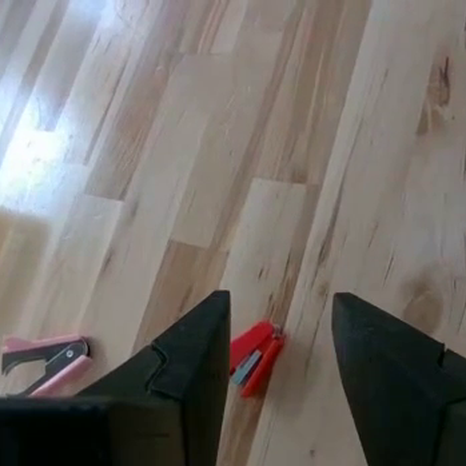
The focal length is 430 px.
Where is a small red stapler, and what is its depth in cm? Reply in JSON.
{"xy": [257, 347], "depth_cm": 22.4}
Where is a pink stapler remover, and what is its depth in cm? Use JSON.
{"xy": [63, 351], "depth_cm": 26.7}
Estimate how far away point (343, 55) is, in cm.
27.3
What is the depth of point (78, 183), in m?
0.32
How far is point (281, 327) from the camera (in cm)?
23.7
